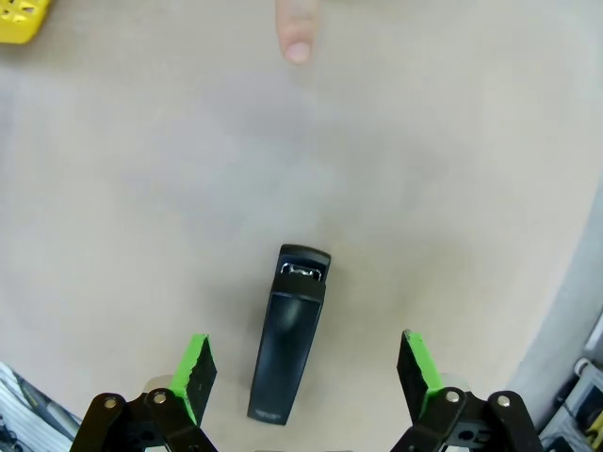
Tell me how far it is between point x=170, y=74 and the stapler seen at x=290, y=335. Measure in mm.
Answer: 183 mm.
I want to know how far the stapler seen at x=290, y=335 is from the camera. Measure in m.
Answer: 0.174 m.
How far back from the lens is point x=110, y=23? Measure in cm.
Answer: 19.4 cm.
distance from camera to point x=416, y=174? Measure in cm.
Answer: 20.6 cm.
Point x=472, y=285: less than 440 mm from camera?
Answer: Yes.
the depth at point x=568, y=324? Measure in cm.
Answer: 118.3 cm.
